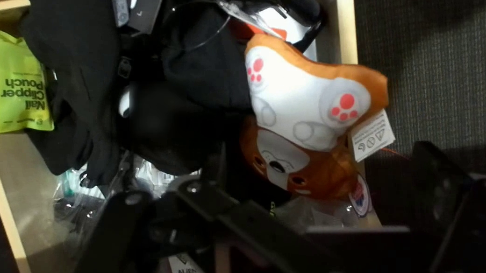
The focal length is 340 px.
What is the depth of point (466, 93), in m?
0.87
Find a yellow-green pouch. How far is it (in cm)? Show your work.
Pixel: (10, 82)
Edge pixels: (7, 32), (18, 131)
Apparent size = √((18 - 7)² + (131 - 32)²) = 100 px
Real size ≈ 9.2 cm
Distance from the camera = focal length · real size / apparent size = 340 · 9.2 / 100 = 31.3 cm
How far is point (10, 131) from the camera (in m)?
0.32
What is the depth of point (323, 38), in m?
0.30
